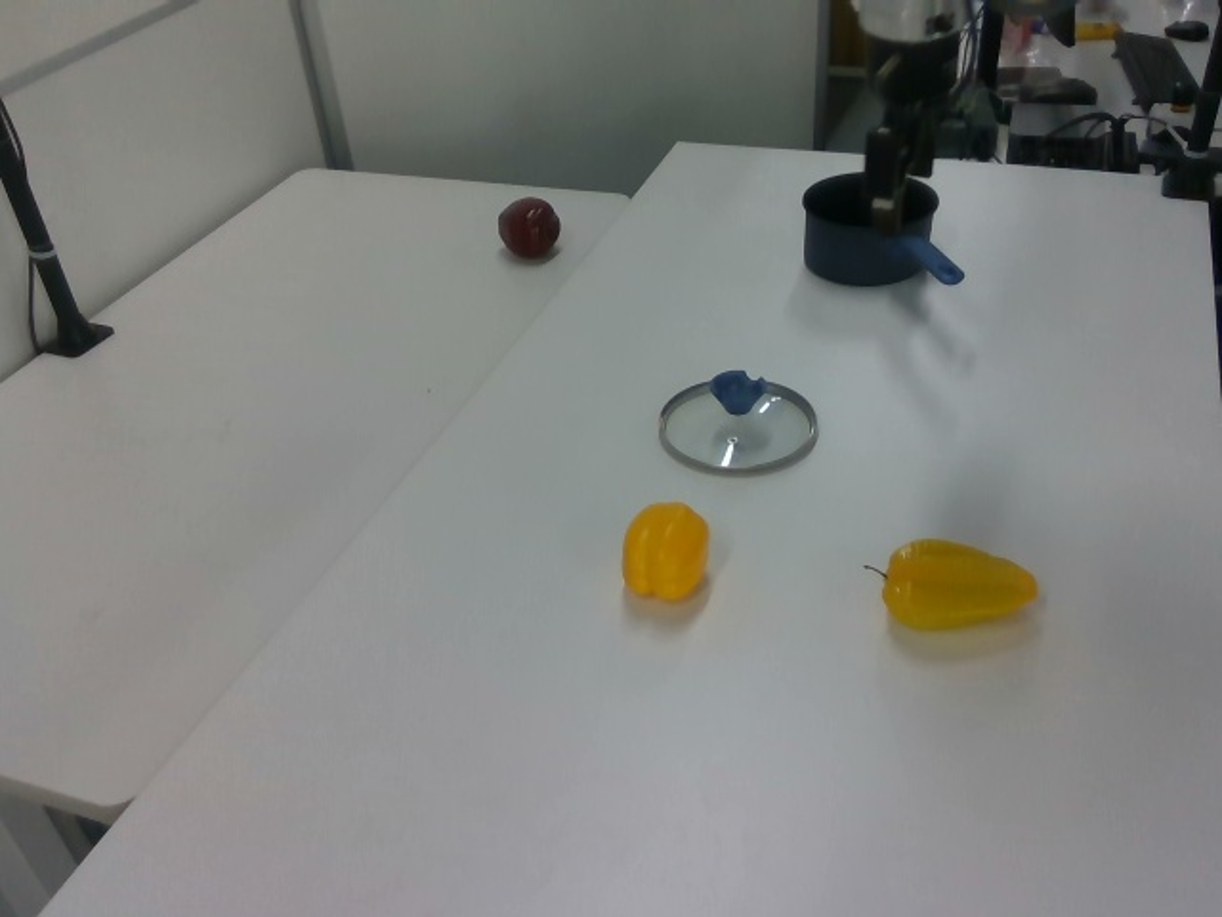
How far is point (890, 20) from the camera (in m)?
0.903
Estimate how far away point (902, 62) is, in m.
0.937
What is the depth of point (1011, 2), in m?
0.792
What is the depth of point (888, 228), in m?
1.015
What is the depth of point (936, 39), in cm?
90.6
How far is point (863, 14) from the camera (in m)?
0.925
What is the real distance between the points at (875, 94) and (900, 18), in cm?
7.6
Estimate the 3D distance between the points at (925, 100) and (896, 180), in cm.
7.0
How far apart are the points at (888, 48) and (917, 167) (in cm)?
16.3
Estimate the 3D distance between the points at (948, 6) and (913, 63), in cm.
5.1
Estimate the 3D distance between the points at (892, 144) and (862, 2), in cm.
11.2
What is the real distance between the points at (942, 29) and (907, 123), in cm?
8.9
